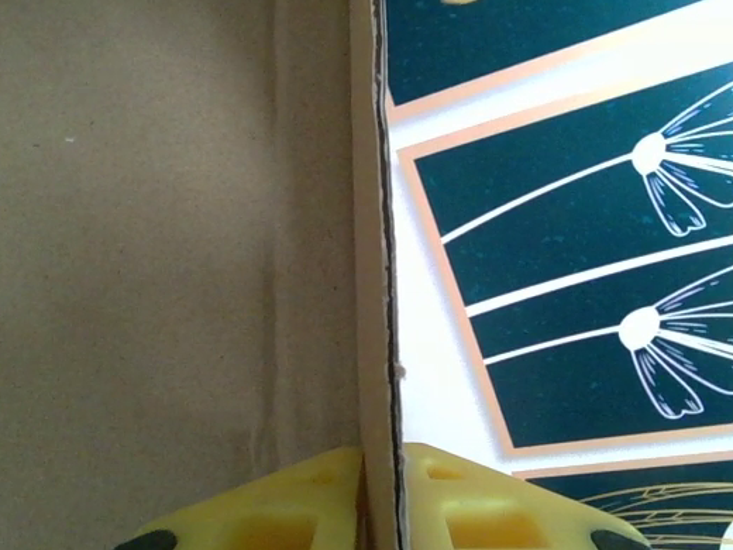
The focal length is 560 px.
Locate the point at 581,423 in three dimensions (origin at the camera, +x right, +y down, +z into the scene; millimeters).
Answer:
(201, 139, 518)

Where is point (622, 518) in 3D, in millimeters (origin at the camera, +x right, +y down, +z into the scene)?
(260, 247, 562)

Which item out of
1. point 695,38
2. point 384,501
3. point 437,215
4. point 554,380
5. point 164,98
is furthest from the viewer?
point 554,380

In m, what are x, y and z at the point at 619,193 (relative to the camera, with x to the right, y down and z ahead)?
(0.189, -0.061, 0.412)

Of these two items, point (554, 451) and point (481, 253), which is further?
point (554, 451)

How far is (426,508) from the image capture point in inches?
2.70

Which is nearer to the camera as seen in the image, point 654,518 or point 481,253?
point 481,253

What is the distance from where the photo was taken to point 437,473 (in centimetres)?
8.0

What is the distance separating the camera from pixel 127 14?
0.13m

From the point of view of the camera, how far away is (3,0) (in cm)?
13.0

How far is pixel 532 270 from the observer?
0.46 meters

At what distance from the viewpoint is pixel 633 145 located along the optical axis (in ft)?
1.29

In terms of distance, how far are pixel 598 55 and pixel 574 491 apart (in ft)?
1.36

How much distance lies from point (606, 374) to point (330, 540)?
48.0cm

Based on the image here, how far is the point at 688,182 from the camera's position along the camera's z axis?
397mm

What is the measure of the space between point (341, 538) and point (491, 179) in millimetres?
392

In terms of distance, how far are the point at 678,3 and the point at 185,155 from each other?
1.174ft

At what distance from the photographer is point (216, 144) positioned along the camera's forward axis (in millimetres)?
126

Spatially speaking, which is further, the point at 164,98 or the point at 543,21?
the point at 543,21

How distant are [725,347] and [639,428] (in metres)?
0.11

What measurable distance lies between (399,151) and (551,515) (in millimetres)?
387

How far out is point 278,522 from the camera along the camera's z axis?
7.2 cm

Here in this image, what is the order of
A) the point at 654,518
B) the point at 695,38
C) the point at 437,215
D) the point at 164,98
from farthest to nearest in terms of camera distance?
the point at 654,518 > the point at 437,215 > the point at 695,38 > the point at 164,98
